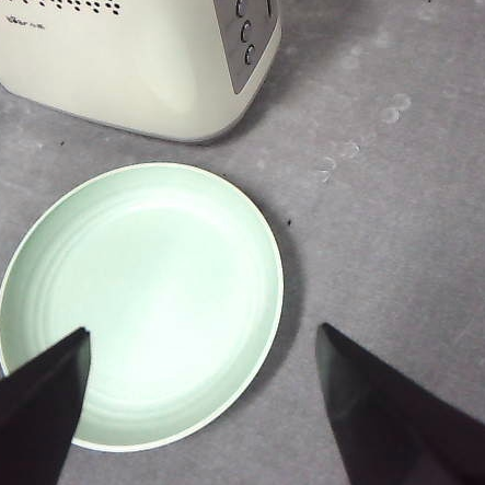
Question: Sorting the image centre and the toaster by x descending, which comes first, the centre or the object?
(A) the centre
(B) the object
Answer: (A) the centre

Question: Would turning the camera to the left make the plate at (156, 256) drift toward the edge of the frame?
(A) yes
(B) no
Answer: (B) no

